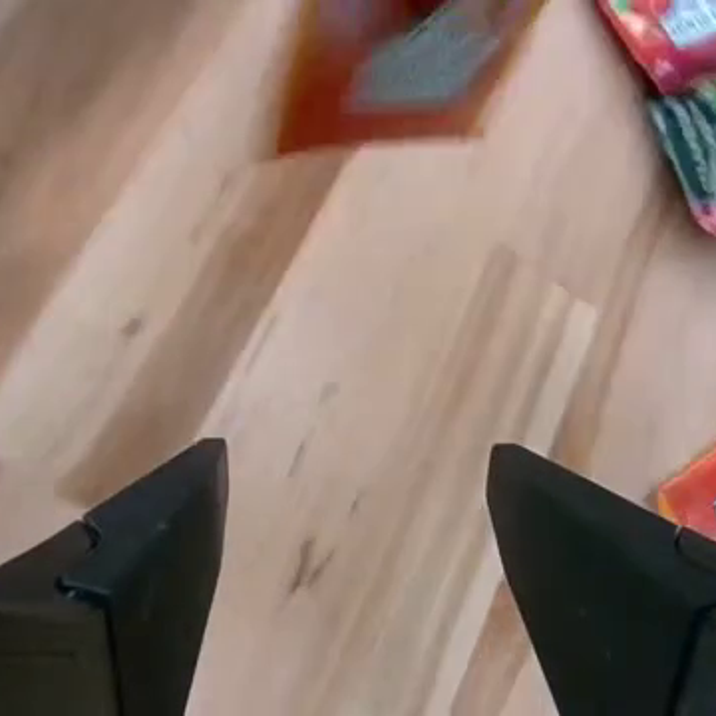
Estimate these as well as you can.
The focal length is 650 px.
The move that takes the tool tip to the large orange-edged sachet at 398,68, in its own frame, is 14 mm right, 72 mm up and 103 mm forward.
